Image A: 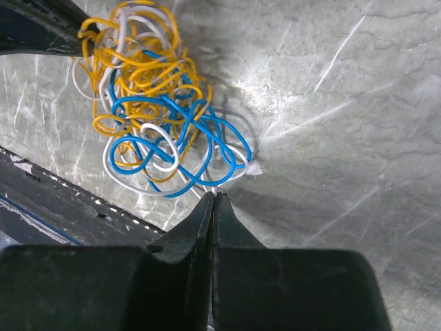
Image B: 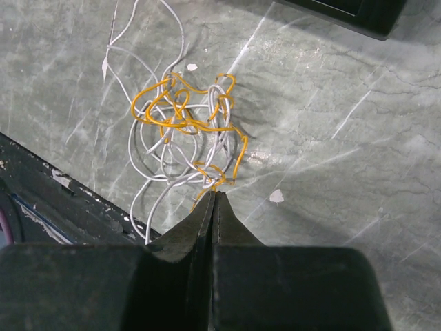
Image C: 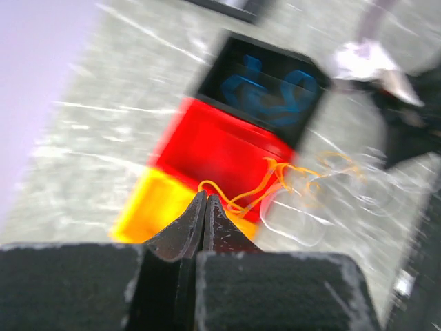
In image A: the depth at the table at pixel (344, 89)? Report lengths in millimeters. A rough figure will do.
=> 111 millimeters
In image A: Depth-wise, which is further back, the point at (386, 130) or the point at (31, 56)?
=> The point at (31, 56)
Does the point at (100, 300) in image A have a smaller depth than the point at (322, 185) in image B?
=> Yes
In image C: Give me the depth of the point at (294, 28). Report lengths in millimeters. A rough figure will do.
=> 474 millimeters
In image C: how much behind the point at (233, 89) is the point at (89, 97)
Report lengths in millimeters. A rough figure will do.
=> 93 millimeters
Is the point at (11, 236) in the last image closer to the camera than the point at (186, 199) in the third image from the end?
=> No
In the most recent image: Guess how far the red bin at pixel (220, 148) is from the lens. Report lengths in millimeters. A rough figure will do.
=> 466 millimeters
